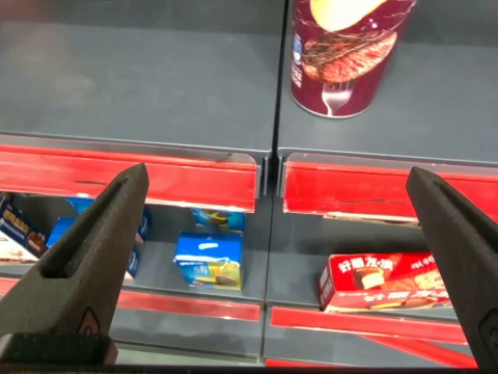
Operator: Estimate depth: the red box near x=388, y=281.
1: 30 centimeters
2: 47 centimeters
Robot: 2
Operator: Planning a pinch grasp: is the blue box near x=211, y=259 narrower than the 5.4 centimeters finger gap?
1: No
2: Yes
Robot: 1
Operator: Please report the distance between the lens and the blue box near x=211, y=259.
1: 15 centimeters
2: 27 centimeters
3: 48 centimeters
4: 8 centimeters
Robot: 3
